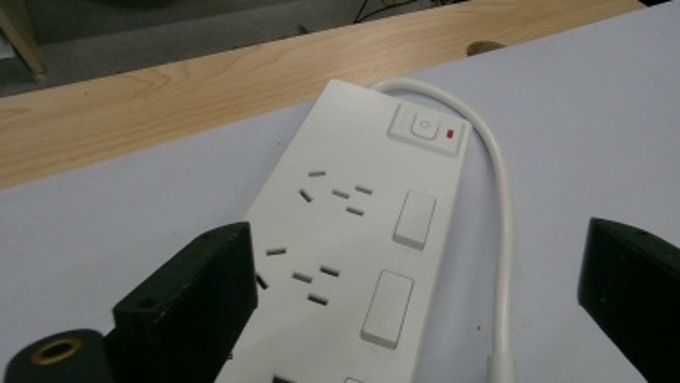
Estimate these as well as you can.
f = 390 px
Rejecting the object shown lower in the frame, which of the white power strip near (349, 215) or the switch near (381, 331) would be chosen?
the white power strip

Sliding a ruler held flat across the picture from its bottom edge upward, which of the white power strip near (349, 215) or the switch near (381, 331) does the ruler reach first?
the switch

